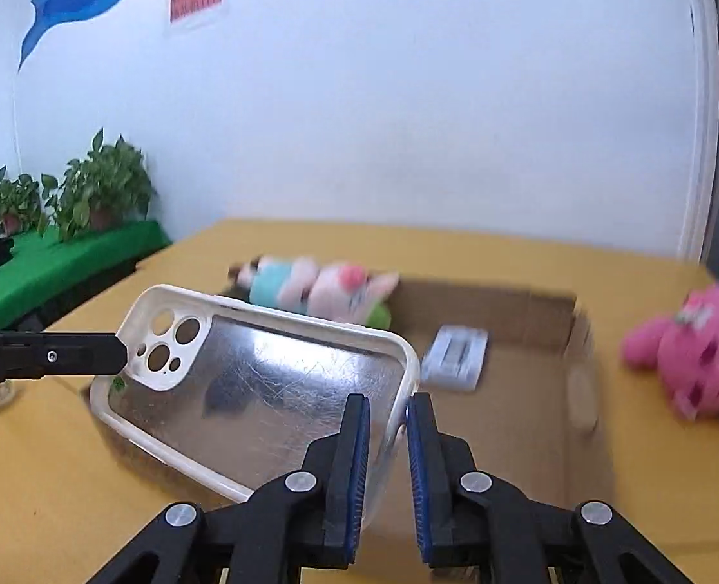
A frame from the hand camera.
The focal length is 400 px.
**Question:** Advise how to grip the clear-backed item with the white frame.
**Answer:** Hold it gently by the raised rim so the clear back doesn't get more scratches.

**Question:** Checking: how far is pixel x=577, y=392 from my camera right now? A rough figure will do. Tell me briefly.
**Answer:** Around 30 centimetres.

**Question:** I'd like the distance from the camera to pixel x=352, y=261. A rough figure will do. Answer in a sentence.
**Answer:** It's roughly 79 centimetres from the lens.

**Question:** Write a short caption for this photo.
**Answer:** Robot gripper holding a phone case

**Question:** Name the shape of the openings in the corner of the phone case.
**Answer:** Round

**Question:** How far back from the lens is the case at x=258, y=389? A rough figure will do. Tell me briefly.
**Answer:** 16 centimetres from the camera.

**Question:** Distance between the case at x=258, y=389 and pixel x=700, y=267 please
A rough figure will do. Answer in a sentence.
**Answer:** My estimate is 104 centimetres.

